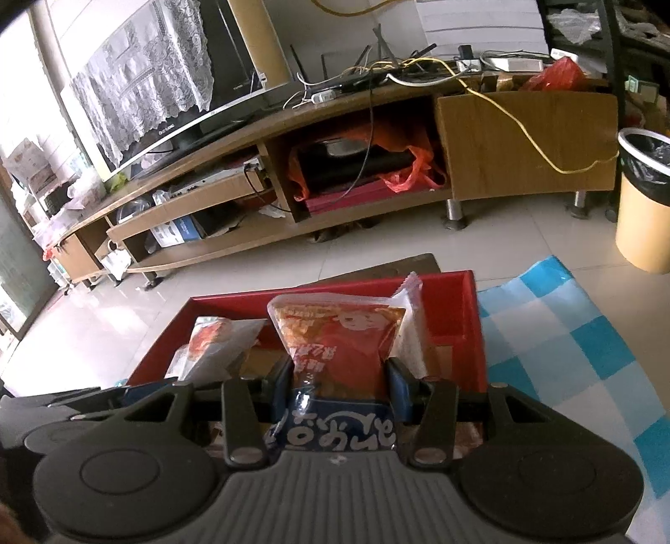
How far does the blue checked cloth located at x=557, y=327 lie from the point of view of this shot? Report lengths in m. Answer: About 0.220 meters.
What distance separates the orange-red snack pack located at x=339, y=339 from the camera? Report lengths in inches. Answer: 5.5 inches from the camera.
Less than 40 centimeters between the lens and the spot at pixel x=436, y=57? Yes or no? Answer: no
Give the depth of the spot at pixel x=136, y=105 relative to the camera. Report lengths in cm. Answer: Around 75.0 centimeters.
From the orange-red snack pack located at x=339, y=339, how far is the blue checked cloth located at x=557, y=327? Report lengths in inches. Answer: Straight line: 8.1 inches.
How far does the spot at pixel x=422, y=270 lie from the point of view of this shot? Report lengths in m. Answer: Maybe 0.354 meters.
